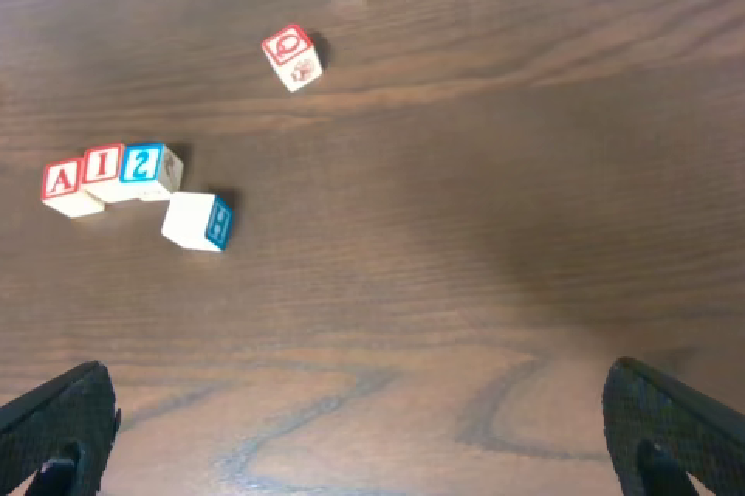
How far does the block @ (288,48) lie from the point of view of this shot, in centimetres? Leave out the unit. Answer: 35.9
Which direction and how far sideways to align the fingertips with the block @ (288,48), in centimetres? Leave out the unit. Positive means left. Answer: 4.7
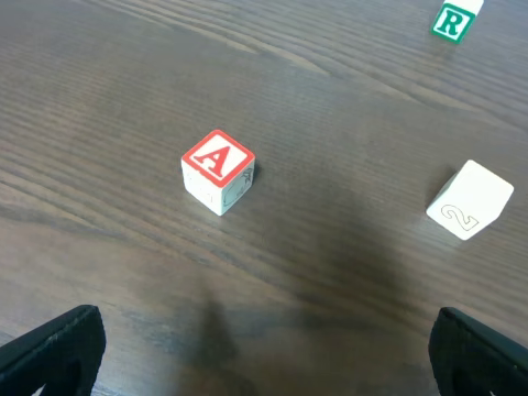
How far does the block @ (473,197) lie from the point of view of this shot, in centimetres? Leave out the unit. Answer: 20.1
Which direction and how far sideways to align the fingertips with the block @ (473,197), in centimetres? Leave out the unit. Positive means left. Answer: -11.9
